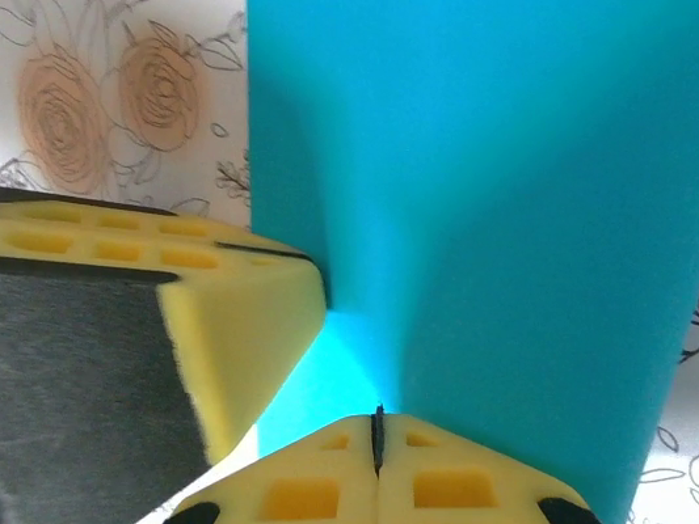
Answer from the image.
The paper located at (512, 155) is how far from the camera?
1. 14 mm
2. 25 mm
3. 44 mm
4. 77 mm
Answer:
4. 77 mm
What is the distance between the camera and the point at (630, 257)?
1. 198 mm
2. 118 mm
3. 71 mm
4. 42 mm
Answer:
3. 71 mm
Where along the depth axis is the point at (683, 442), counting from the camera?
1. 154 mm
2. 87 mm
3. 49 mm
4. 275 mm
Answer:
2. 87 mm
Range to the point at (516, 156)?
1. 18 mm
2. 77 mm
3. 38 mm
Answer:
2. 77 mm
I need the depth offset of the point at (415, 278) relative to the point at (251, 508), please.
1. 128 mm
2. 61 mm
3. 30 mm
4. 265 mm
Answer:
3. 30 mm
